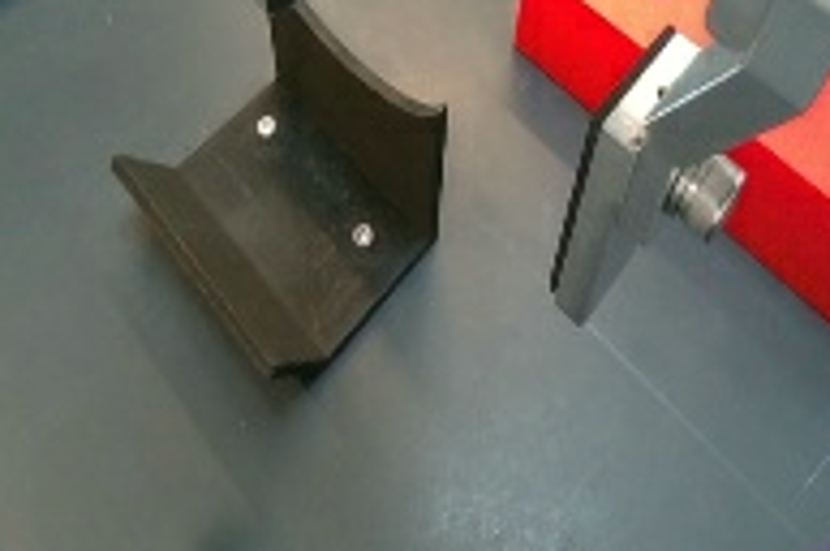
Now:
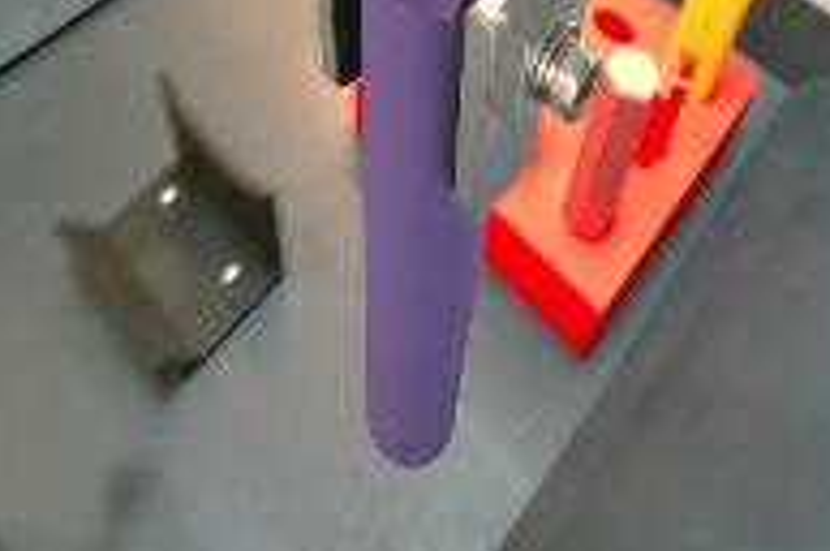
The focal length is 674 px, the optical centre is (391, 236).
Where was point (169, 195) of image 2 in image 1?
[269, 126]
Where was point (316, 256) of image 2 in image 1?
[478, 213]
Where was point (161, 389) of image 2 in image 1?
[270, 403]
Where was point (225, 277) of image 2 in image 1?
[356, 241]
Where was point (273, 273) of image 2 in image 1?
[423, 236]
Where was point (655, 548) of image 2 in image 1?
out of view
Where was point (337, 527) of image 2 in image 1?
out of view
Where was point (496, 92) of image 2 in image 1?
moved
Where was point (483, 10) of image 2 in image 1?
moved
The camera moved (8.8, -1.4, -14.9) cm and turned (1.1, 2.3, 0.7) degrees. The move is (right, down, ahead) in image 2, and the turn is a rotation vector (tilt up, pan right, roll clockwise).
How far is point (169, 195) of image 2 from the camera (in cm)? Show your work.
Same point in image 1: (269, 126)
Lens distortion: small, but non-square pixels can throw off triangulation
Depth ≈ 51.3 cm
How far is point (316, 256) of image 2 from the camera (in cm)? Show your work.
Same point in image 1: (478, 213)
Lens distortion: small
With the camera's turn undone = (478, 213) rotated by (-1.1, -2.3, -0.7) degrees = (450, 225)
Parallax in x = 450 - 316 = 134 px
Pixels from centre = 450 - 391 = 59 px
Depth = (focal length * move right - pixels from centre * move ahead) / parallax = (674 * 8.8 - 59 * (-14.9)) / 134 = (5931.2 - (-879.1)) / 134 = 6810.3 / 134 = 50.8 cm
